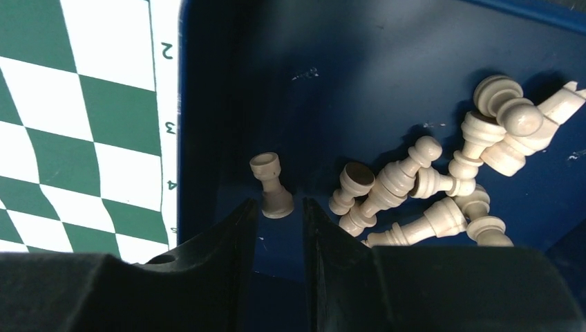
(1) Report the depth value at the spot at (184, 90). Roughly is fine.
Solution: It's roughly 0.07 m from the lens.
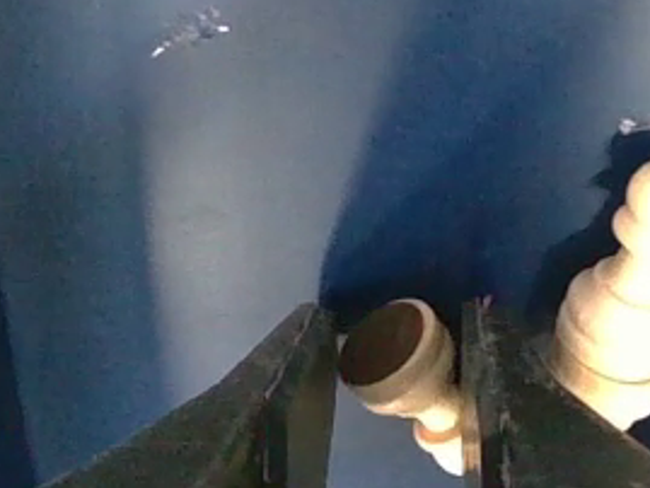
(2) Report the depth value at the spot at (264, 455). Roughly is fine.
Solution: It's roughly 0.10 m from the lens.
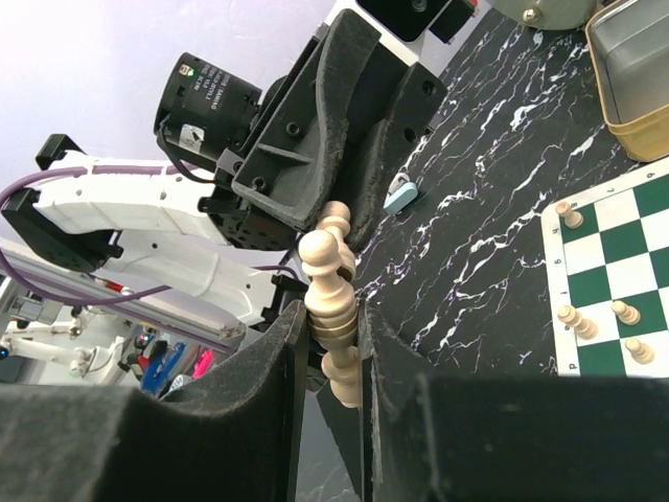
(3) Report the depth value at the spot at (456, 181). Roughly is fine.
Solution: It's roughly 0.64 m from the lens.
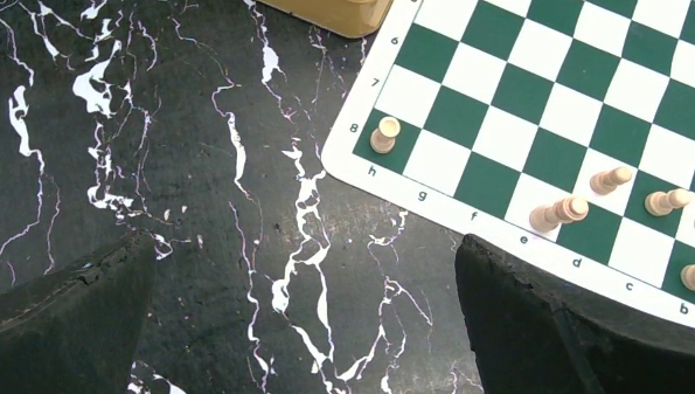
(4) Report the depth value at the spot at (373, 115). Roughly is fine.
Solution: It's roughly 0.35 m from the lens.
